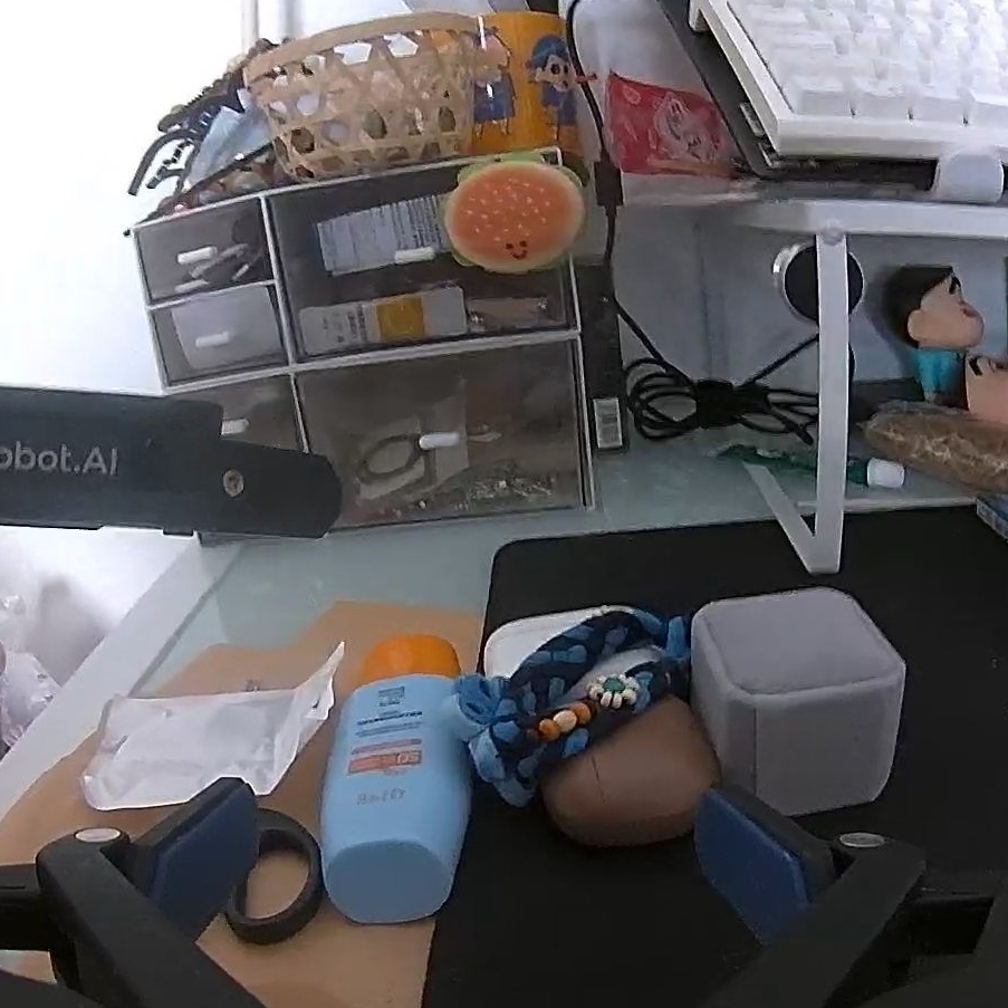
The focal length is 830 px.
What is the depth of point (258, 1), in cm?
39.9
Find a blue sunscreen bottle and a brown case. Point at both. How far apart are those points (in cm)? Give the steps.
Blue sunscreen bottle: pixel (395, 780), depth ≈ 20.8 cm
Brown case: pixel (635, 775), depth ≈ 19.5 cm
Gap across the image ≈ 5.9 cm
Depth gap = 20.8 - 19.5 = 1.3 cm
Straight-line distance = sqrt(gap across the image^2 + depth gap^2) = sqrt(5.9^2 + 1.3^2) = 6.0 cm
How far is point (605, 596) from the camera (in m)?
0.331
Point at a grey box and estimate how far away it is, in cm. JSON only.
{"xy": [797, 708], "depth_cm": 18.6}
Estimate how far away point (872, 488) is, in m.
0.398
